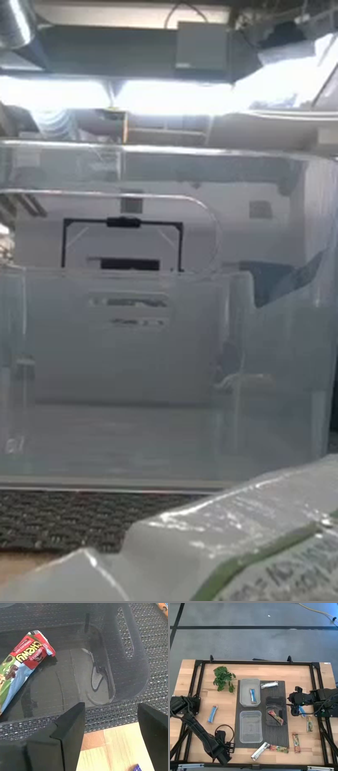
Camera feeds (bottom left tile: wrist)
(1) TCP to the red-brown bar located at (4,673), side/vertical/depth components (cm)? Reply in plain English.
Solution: 10.8 cm to the left, 1.4 cm up and 5.5 cm forward in the gripper frame.
